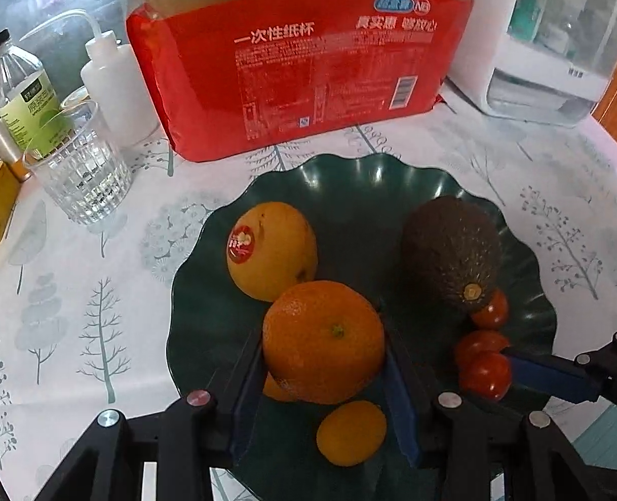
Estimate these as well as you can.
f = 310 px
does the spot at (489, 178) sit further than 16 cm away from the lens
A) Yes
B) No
A)

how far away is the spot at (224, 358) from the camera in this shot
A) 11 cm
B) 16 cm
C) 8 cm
B)

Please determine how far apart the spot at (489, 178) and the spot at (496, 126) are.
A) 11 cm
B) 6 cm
A)

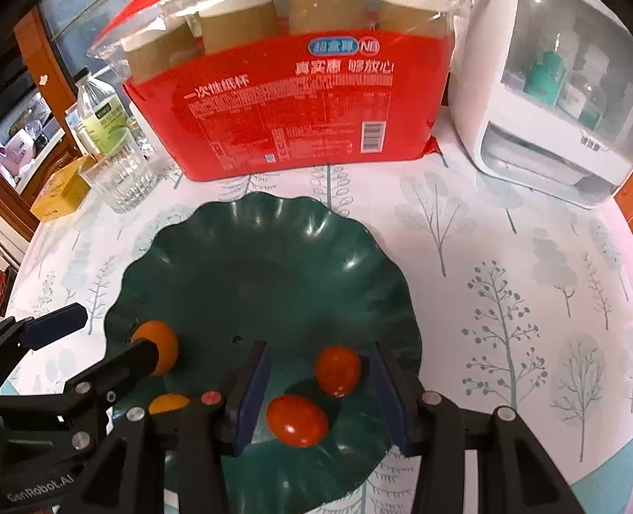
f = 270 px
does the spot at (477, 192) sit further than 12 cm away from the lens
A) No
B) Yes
B)

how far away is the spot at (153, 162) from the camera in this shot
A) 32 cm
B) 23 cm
A)

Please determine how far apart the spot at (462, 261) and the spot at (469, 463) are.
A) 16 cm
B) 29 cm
A)

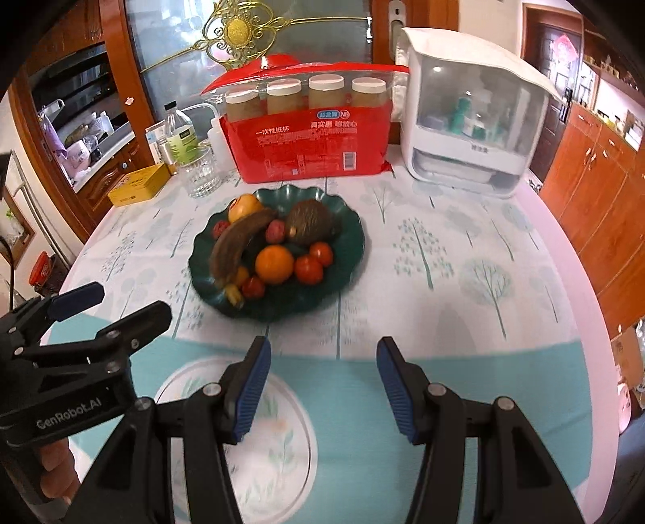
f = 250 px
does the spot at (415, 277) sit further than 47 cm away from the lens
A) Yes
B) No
B)

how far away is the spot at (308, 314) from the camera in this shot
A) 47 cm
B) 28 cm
B)

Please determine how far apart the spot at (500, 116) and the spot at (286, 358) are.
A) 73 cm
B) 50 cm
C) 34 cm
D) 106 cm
B)

